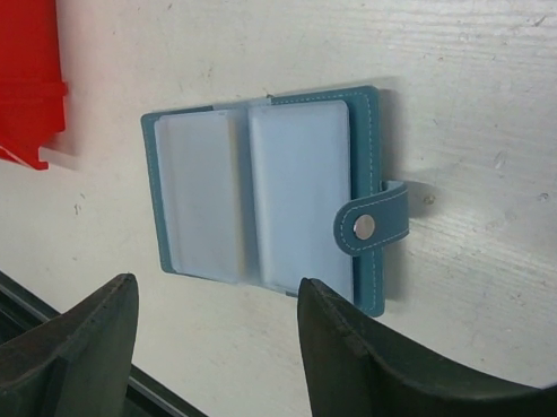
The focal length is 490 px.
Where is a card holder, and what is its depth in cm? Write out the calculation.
Position in the image: (277, 208)
Opposite edges: (266, 99), (292, 294)
Apparent size = sqrt((292 - 266)^2 + (294 - 99)^2) = 197 px
Real size: about 10.2 cm
Depth = focal length * real size / apparent size = 490 * 10.2 / 197 = 25.4 cm
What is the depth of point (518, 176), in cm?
19.1
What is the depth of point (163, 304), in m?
0.348
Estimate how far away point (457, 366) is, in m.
0.080
